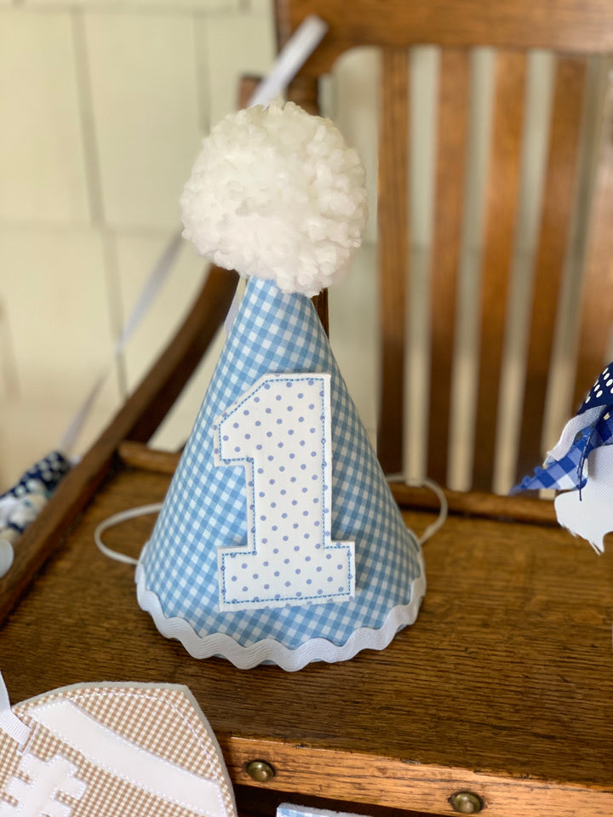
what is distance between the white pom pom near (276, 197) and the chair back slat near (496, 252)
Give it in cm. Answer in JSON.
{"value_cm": 35.8}
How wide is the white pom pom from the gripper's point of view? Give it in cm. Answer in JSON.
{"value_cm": 6.7}
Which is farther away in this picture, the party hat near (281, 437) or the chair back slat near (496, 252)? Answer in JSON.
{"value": "chair back slat"}
